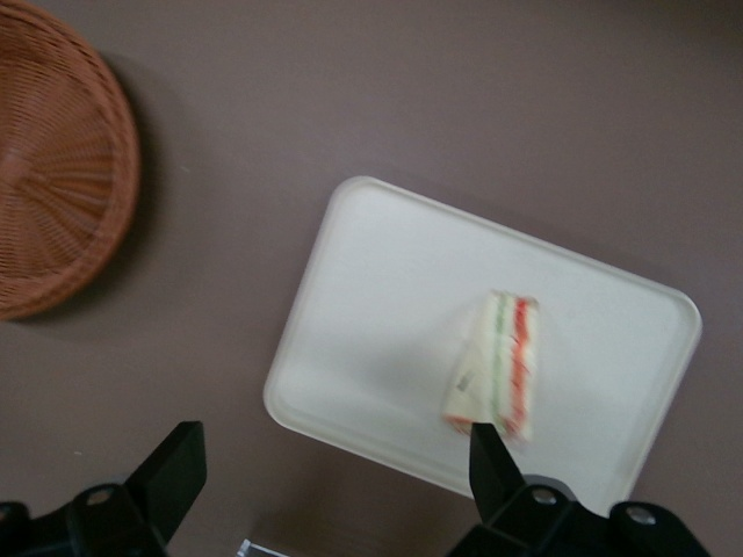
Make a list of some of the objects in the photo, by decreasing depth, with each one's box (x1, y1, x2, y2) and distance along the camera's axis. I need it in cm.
white plastic tray: [265, 178, 701, 514]; 44.7 cm
wrapped sandwich: [443, 291, 538, 441]; 44.4 cm
brown wicker basket: [0, 0, 139, 319]; 44.3 cm

